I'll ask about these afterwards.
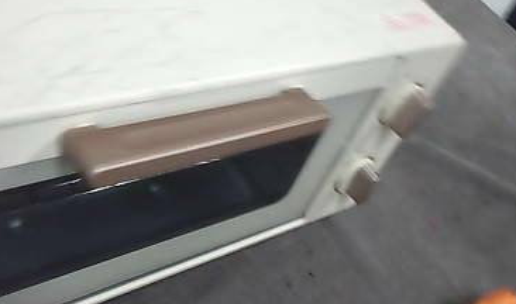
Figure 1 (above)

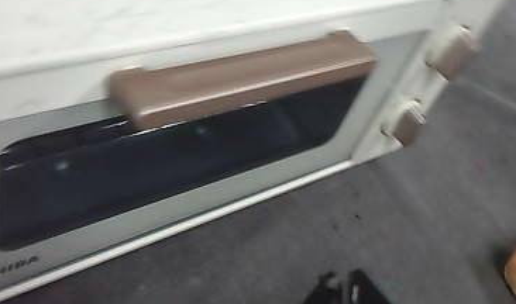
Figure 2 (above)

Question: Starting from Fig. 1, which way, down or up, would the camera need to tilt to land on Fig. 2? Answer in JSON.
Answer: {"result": "down"}

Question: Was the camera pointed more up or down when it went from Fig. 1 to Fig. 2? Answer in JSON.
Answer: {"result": "down"}

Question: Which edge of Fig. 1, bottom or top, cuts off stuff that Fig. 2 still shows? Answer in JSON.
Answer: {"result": "bottom"}

